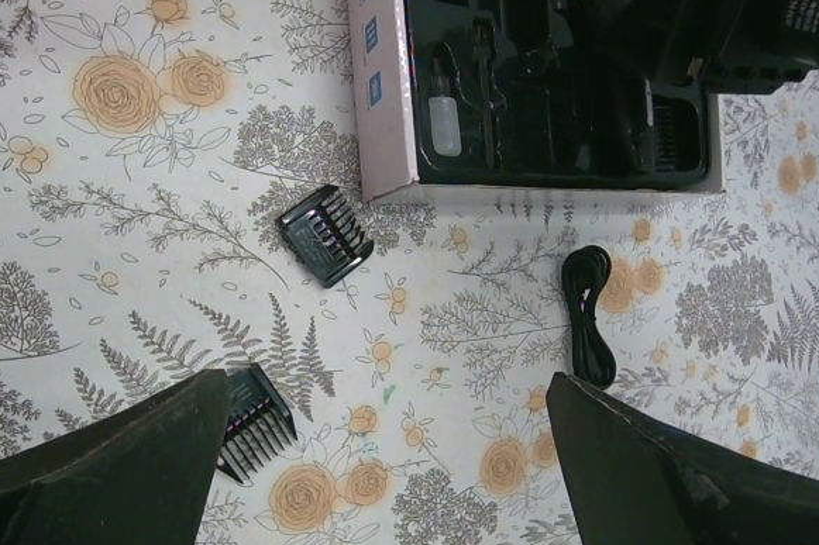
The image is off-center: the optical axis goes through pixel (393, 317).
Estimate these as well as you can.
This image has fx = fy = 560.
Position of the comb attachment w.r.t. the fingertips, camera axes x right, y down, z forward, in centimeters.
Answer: (-3.8, -6.5, 16.6)
